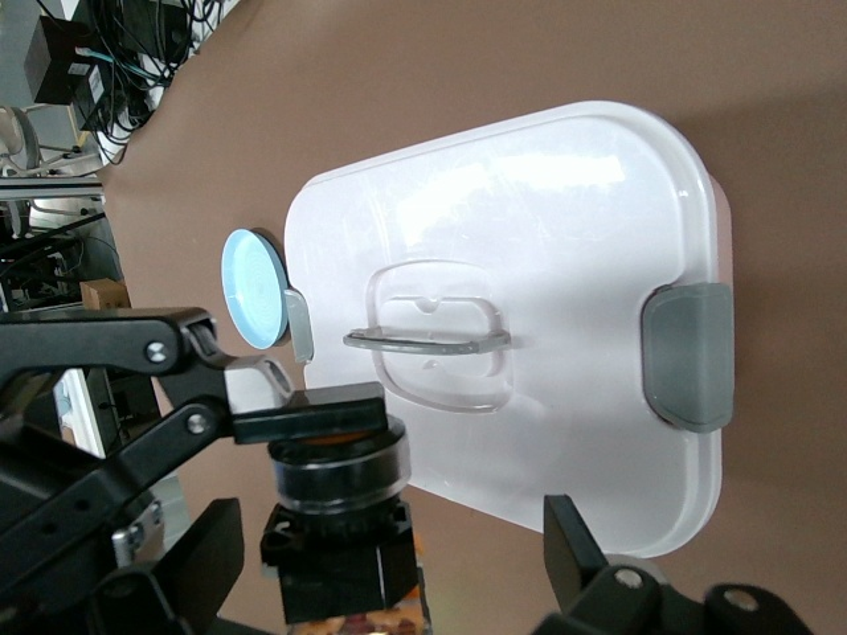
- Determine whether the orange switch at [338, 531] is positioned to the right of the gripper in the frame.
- Nope.
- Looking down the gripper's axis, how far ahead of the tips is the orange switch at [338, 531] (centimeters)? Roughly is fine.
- About 4 cm.
